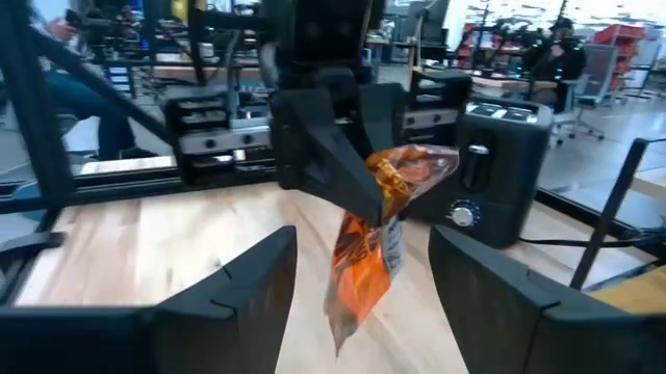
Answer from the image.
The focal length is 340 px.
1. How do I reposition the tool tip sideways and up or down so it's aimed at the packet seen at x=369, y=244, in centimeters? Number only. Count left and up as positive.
(-0.7, -2.3)
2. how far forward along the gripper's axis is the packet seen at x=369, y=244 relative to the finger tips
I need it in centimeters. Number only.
3.9
